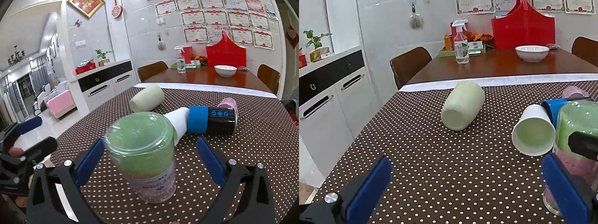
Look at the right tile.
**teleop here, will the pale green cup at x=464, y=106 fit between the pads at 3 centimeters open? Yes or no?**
no

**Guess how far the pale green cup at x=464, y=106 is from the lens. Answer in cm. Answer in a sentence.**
Measured from the camera, the pale green cup at x=464, y=106 is 39.2 centimeters away.

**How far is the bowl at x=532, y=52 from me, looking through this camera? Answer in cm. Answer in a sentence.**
From where the picture was taken, the bowl at x=532, y=52 is about 84.3 centimeters away.

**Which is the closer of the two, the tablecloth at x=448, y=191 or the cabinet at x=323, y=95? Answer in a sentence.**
Of the tablecloth at x=448, y=191 and the cabinet at x=323, y=95, the camera is closer to the tablecloth.

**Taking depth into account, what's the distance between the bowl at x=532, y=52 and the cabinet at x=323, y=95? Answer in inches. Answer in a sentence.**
As the crow flies, the bowl at x=532, y=52 to the cabinet at x=323, y=95 is 49.6 inches.

